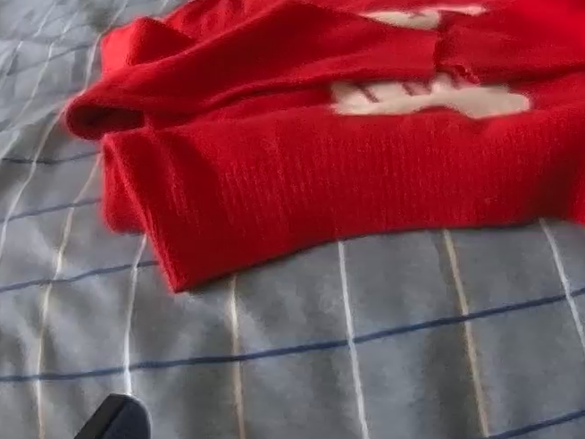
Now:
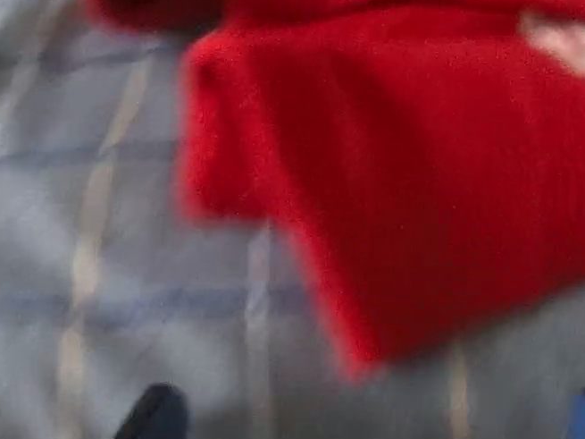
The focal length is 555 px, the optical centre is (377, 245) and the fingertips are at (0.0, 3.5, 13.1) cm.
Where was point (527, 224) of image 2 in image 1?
[273, 213]
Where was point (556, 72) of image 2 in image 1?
[301, 121]
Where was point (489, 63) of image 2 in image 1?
[256, 125]
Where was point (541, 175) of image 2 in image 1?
[280, 184]
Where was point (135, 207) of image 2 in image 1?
[85, 230]
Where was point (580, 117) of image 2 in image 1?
[311, 146]
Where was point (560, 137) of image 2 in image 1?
[293, 160]
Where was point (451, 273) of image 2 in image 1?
[229, 240]
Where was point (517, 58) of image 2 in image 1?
[275, 121]
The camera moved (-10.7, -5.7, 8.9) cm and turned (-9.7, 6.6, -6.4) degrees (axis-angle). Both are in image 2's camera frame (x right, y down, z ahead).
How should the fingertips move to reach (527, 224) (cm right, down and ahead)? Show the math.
In image 1: (273, 213)
Lens distortion: small
With the camera's turn undone = (273, 213) rotated by (9.7, -6.6, 6.4) degrees = (211, 99)
Shift in x = 211 - 527 = -316 px
Pixels from centre = 211 - 377 = -166 px
Depth = (focal length * move right - pixels from centre * move ahead) / shift = (555 * (-10.7) - (-166) * 8.9) / (-316) = (-5938.5 - (-1477.4)) / (-316) = -4461.1 / (-316) = 14.1 cm
Right of the camera = (x - centre x) * depth / focal length = (527 - 377) * 14.1 / 555 = 3.8 cm
Down from the camera = (y - centre y) * depth / focal length = (224 - 245) * 14.1 / 555 = -0.5 cm
Offset = (right, down, depth) - fingertips = (3.8, -0.5, 14.1) - (0.0, 3.5, 13.1) = (3.8, -4.0, 1.0) cm
Would closing now pinch that exact spot? no
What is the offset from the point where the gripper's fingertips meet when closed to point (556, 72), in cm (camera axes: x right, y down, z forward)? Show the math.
In image 1: (301, 121)
Lens distortion: noticeable, but triangulation still works here
With the camera's turn undone = (301, 121) rotated by (9.7, -6.6, 6.4) degrees = (249, 1)
Shift in x = 249 - 556 = -307 px
Pixels from centre = 249 - 377 = -128 px
Depth = (focal length * move right - pixels from centre * move ahead) / shift = (555 * (-10.7) - (-128) * 8.9) / (-307) = (-5938.5 - (-1139.2)) / (-307) = -4799.3 / (-307) = 15.6 cm
Right of the camera ≈ 5.4 cm
Down from the camera ≈ -5.2 cm
Offset = (right, down, depth) - fingertips = (5.4, -5.2, 15.6) - (0.0, 3.5, 13.1) = (5.4, -8.7, 2.5) cm
Would closing now pinch that exact spot? no
